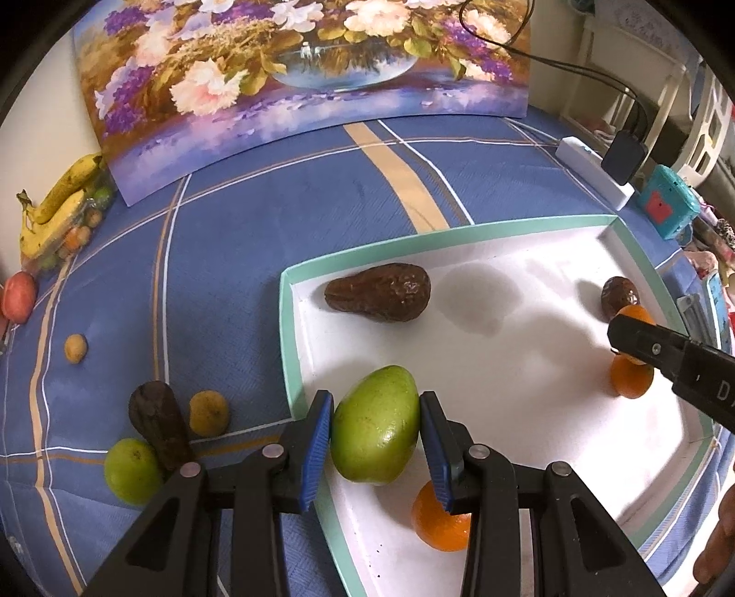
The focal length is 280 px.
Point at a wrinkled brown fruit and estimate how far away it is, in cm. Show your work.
Pixel: (391, 291)
Edges: (325, 292), (430, 292)
Size in the image = 430 - 325 = 105 px
Physical size: about 5.6 cm
Depth = focal length * physical size / size in the image = 280 * 5.6 / 105 = 14.9 cm
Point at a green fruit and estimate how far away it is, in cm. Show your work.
Pixel: (376, 421)
Edges: (333, 420), (419, 426)
Size in the image = sqrt((419 - 333)^2 + (426 - 420)^2) = 86 px
Physical size: about 3.2 cm
Depth = focal length * physical size / size in the image = 280 * 3.2 / 86 = 10.4 cm
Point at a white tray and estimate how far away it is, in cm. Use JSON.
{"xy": [509, 340], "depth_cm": 15.4}
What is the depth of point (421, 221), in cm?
19.1
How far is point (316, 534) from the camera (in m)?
0.111
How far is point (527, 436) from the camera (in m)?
0.129
